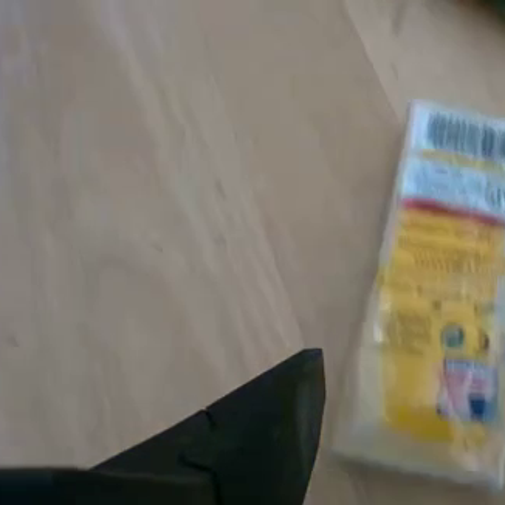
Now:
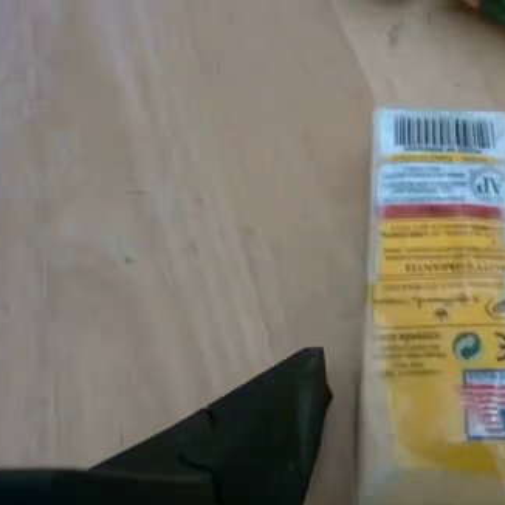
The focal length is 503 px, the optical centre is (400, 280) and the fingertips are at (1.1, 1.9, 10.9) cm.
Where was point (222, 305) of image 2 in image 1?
[251, 293]
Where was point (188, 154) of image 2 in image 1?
[204, 142]
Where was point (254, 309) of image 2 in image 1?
[281, 295]
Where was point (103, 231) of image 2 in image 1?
[127, 221]
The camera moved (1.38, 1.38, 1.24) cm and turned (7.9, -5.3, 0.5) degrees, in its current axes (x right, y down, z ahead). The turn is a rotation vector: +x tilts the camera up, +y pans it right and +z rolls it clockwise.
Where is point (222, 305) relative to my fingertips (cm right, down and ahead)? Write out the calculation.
Match in image 1: (251, 293)
Lens distortion: small
With the camera's turn undone = (251, 293) rotated by (-7.9, 5.3, -0.5) degrees = (299, 363)
Parallax in x = 299 − 222 = 77 px
Pixels from centre = 299 − 400 = -101 px
Depth = (focal length × move right − pixels from centre × move ahead) / parallax = (503 × 1.38 − (-101) × 1.24) / 77 = (694.14 − (-125.24)) / 77 = 819.38 / 77 = 10.6 cm
Right of the camera = (x − centre x) × depth / focal length = (222 − 400) × 10.6 / 503 = -3.8 cm
Down from the camera = (y − centre y) × depth / focal length = (305 − 280) × 10.6 / 503 = 0.5 cm
Offset = (right, down, depth) − fingertips = (-3.8, 0.5, 10.6) − (1.1, 1.9, 10.9) = (-4.9, -1.4, -0.3) cm
Would the fingertips close on that exact spot? maybe
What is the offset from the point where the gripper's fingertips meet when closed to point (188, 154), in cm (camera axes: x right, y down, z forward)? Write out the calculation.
Match in image 1: (204, 142)
Lens distortion: small
With the camera's turn undone = (204, 142) rotated by (-7.9, 5.3, -0.5) degrees = (260, 219)
Parallax in x = 260 − 188 = 72 px
Pixels from centre = 260 − 400 = -140 px
Depth = (focal length × move right − pixels from centre × move ahead) / parallax = (503 × 1.38 − (-140) × 1.24) / 72 = (694.14 − (-173.6)) / 72 = 867.74 / 72 = 12.1 cm
Right of the camera = (x − centre x) × depth / focal length = (188 − 400) × 12.1 / 503 = -5.1 cm
Down from the camera = (y − centre y) × depth / focal length = (154 − 280) × 12.1 / 503 = -3.0 cm
Offset = (right, down, depth) − fingertips = (-5.1, -3.0, 12.1) − (1.1, 1.9, 10.9) = (-6.2, -4.9, 1.2) cm
Would the fingertips close on that exact spot? no
